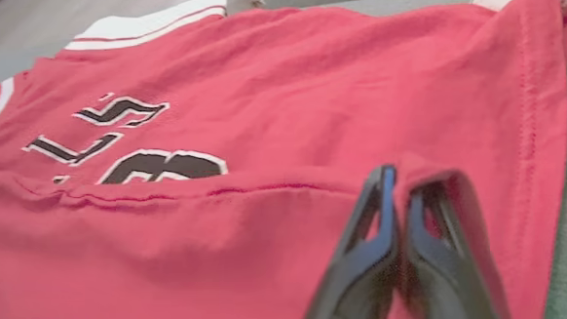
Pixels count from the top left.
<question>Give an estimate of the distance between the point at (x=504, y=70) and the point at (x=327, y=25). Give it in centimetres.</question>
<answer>Around 12.0 cm, point to point.</answer>
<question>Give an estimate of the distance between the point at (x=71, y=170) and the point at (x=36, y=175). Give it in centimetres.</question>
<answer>Around 2.2 cm, point to point.</answer>
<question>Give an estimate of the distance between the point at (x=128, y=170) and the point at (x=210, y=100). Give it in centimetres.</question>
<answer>Around 5.2 cm, point to point.</answer>
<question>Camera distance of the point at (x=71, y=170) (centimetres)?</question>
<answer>The camera is 27.4 cm from the point at (x=71, y=170).</answer>
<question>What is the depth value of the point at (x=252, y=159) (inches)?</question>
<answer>8.5 in, roughly.</answer>
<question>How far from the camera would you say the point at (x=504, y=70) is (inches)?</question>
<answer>Its depth is about 6.9 in.</answer>
